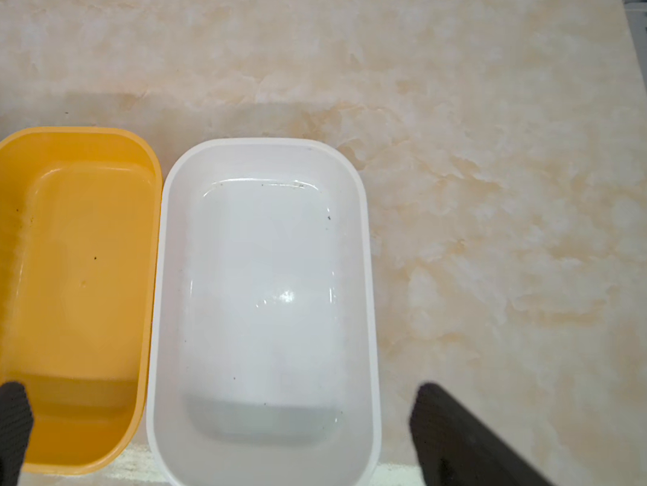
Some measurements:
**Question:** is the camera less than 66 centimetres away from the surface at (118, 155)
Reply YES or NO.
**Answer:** YES

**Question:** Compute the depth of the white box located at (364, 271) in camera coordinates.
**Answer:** 33.2 centimetres

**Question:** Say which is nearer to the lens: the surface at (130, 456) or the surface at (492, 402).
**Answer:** The surface at (130, 456)

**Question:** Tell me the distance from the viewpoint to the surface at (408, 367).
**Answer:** 39.1 centimetres

